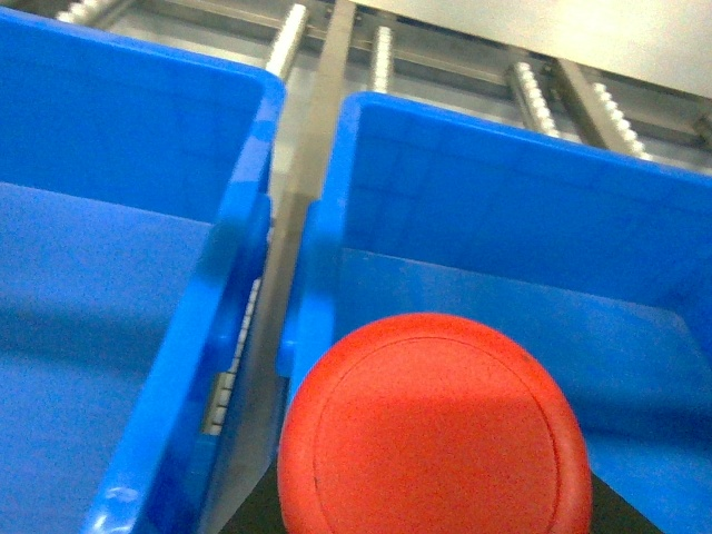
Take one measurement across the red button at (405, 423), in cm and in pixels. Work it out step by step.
Physical size ≈ 4.2 cm
Edge pixels: (285, 423), (576, 423)
Apparent size = 576 - 285 = 291 px
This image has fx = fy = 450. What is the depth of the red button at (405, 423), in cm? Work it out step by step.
Depth = focal length * physical size / apparent size = 450 * 4.2 / 291 = 6.5 cm
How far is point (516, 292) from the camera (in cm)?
45.5
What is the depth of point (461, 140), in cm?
34.3
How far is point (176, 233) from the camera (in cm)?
40.7
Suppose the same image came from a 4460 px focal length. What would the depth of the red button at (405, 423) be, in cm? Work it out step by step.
Depth = focal length * physical size / apparent size = 4460 * 4.2 / 291 = 64.4 cm
